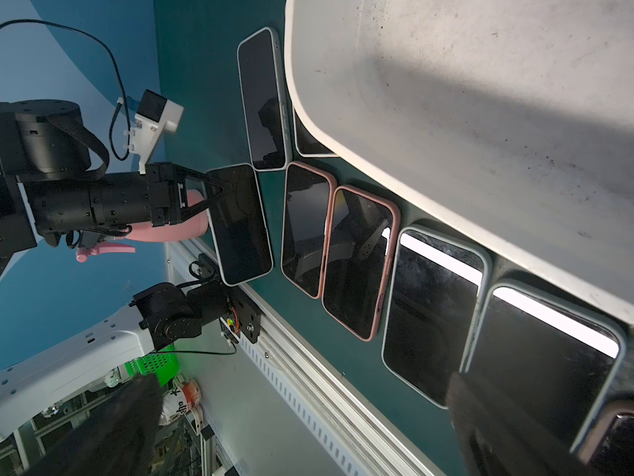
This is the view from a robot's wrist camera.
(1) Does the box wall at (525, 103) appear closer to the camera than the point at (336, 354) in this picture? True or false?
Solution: true
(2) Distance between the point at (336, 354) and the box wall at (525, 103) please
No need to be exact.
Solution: The estimated distance from the box wall at (525, 103) to the point at (336, 354) is 12 inches.
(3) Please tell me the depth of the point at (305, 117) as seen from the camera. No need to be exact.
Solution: The point at (305, 117) has a depth from the camera of 9 inches.
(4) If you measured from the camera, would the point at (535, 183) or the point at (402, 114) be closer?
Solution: Looking at the point at (535, 183) and the point at (402, 114), the camera sits closer to the point at (535, 183).
